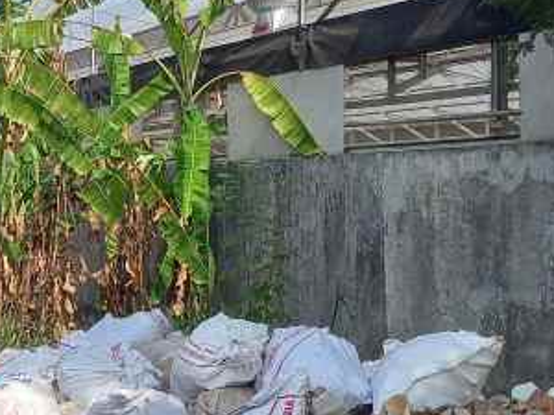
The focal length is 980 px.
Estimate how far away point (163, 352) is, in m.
5.484
